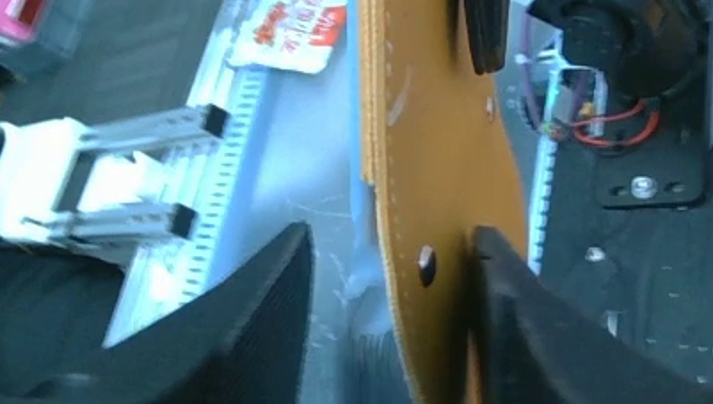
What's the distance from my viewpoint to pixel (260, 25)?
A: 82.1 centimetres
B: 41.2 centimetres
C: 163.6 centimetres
A: 82.1 centimetres
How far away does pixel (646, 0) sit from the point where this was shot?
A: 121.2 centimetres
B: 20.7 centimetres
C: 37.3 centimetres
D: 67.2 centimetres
C: 37.3 centimetres
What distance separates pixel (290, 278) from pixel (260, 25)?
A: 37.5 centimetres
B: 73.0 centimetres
B: 73.0 centimetres
